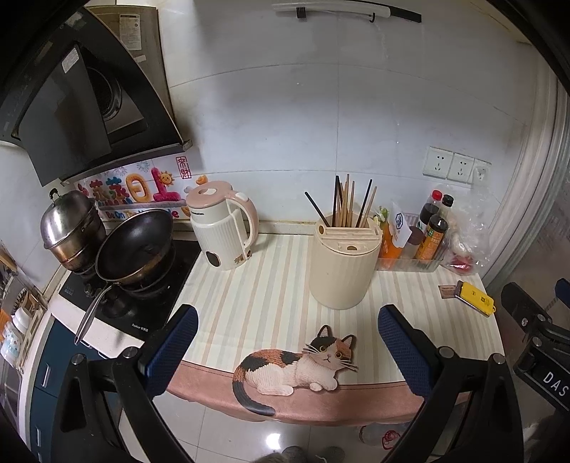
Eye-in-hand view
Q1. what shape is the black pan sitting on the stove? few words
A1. round and bowl-like, with a long handle

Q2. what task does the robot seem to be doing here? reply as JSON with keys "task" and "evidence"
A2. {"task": "unclear, possibly handling chopsticks at the holder", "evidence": "the open gripper faces a counter with a holder full of chopsticks, and nothing is clearly being held"}

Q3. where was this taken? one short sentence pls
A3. It's a home kitchen with a stove, a range hood and a tiled wall.

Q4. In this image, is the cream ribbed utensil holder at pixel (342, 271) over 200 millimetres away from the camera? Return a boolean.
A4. true

